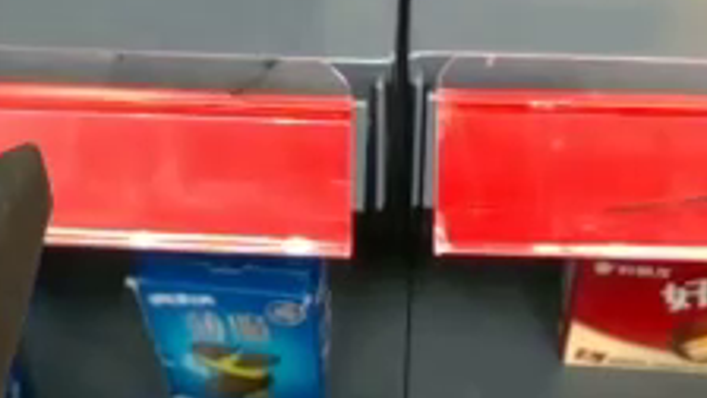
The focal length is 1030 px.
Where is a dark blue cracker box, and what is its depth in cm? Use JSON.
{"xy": [238, 311], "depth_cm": 55.0}
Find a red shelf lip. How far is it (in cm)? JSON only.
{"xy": [197, 168], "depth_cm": 24.8}
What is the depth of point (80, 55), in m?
0.247
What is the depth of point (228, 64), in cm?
24.4
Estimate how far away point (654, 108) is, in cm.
23.2
